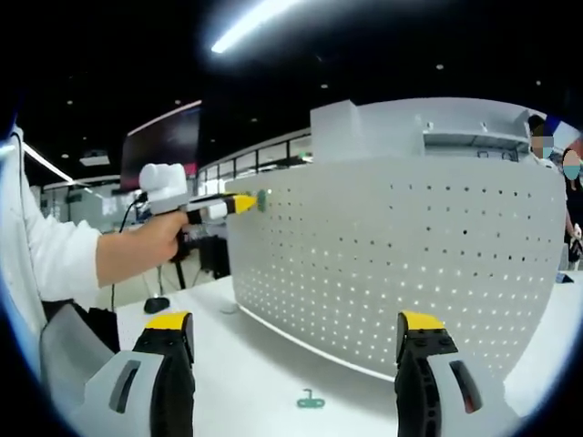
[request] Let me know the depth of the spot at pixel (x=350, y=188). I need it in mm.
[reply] The depth is 264 mm.
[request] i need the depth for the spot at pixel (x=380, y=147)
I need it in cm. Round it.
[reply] The depth is 241 cm.
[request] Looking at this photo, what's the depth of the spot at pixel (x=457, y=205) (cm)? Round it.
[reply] Looks like 17 cm.
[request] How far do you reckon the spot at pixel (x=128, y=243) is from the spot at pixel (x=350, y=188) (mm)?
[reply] It comes to 332 mm.
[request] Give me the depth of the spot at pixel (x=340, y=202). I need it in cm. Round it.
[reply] 28 cm.
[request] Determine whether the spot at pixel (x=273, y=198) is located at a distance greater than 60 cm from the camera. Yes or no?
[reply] no
